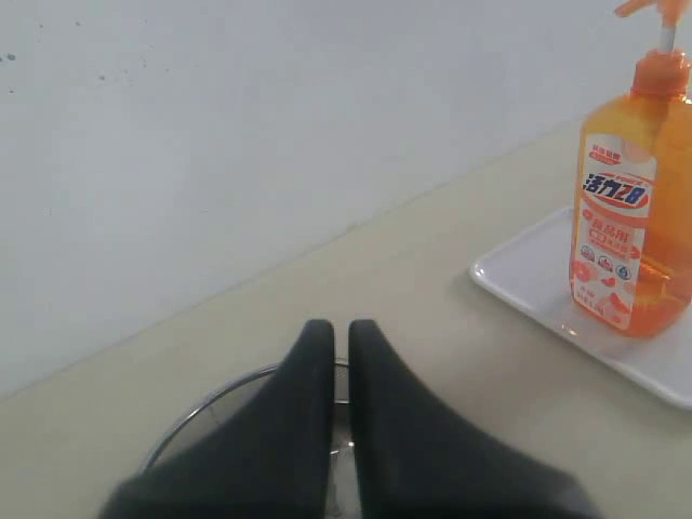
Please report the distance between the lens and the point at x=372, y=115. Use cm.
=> Looks like 64.5 centimetres.
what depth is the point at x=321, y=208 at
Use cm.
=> 67.3 centimetres from the camera.
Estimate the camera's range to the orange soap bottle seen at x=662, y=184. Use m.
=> Around 0.385 metres.
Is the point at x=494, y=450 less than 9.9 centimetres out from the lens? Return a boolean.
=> true
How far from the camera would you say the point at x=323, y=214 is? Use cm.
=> Estimated at 67.9 centimetres.
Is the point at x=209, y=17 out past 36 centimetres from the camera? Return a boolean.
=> true
